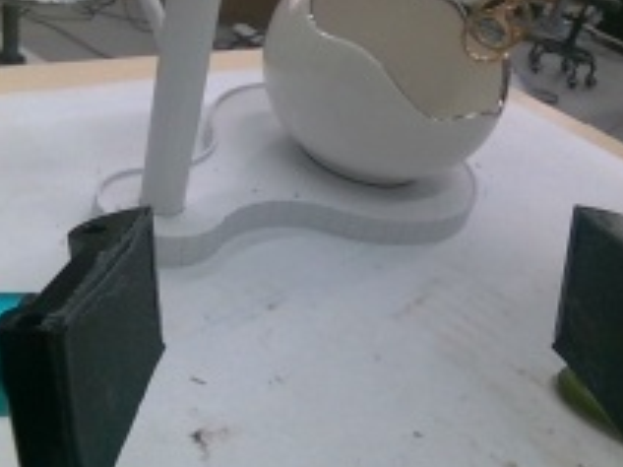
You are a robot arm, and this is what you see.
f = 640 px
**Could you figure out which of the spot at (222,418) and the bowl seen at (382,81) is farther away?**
the bowl seen at (382,81)

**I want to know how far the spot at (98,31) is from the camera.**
Approximately 2324 millimeters.

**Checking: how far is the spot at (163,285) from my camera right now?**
266 millimeters.

